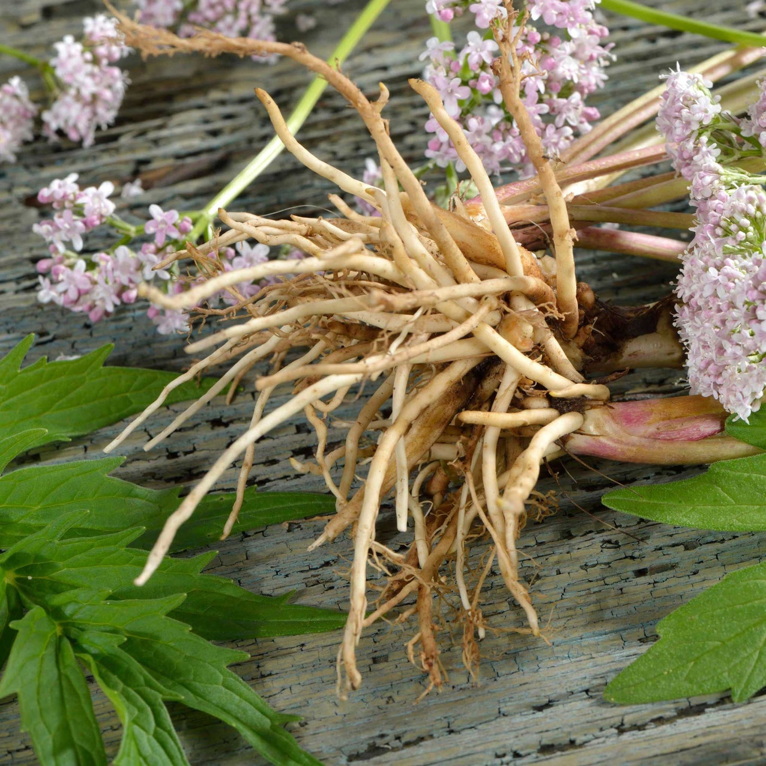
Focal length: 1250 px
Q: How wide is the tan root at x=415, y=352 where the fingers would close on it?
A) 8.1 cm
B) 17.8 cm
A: A
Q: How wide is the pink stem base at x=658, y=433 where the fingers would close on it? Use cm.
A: 0.8 cm
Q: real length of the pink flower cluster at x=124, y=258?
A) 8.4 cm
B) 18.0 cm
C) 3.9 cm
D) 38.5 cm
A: C
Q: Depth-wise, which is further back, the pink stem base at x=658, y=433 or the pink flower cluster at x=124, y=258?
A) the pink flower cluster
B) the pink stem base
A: A
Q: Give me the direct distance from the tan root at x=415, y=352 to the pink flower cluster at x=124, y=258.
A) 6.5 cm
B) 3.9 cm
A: A
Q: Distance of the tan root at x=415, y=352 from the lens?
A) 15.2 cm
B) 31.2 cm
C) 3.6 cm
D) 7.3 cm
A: A
